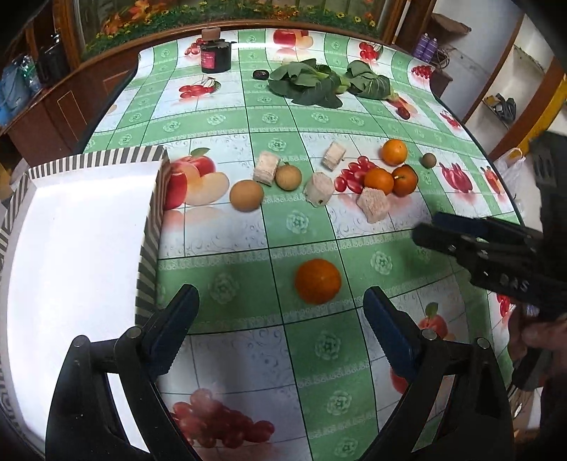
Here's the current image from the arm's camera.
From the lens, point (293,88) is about 28 centimeters away.
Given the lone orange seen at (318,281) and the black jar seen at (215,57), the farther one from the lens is the black jar.
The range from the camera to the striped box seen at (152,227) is 14 centimeters.
